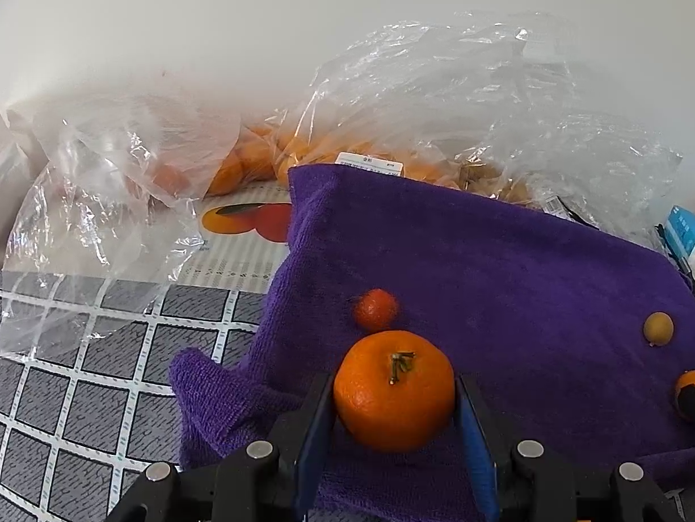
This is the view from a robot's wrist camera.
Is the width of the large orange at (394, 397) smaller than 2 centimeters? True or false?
False
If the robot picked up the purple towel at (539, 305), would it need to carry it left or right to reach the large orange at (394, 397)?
Left
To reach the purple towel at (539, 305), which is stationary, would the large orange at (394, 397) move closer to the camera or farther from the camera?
Farther
